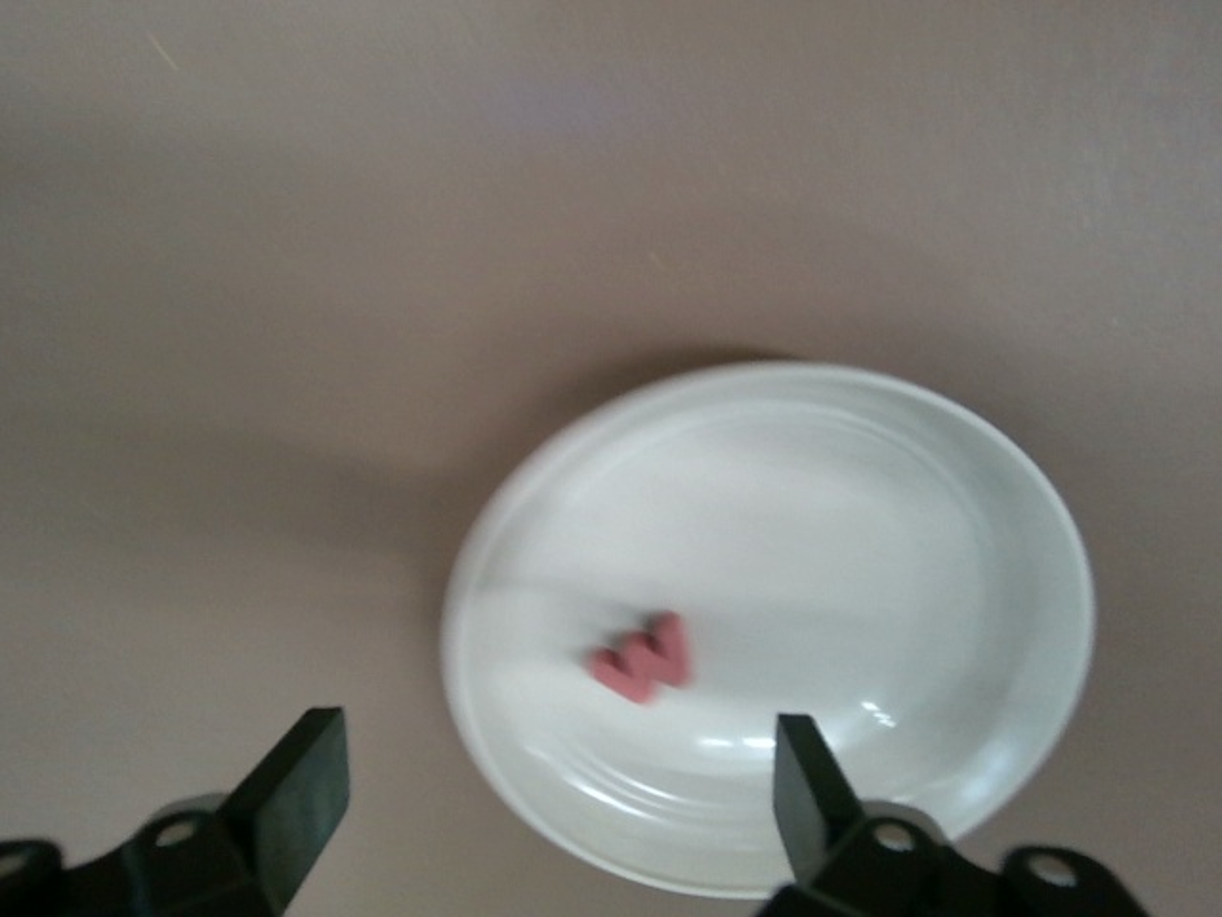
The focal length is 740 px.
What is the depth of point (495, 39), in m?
0.19
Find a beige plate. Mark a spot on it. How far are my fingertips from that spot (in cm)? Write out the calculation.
Where the fingertips would meet: pixel (567, 730), depth: about 16.4 cm
Beige plate: pixel (917, 497), depth: about 22.8 cm
Ahead = object depth - fingertip depth = 22.8 - 16.4 = 6.4 cm
Right of the fingertips: about 10.4 cm
Down from the fingertips: about -4.9 cm
Distance = sqrt(ahead^2 + right^2 + down^2) = sqrt(6.4^2 + 10.4^2 + (-4.9)^2) = 13.2 cm
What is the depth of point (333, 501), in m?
0.24
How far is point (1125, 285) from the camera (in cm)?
21.2
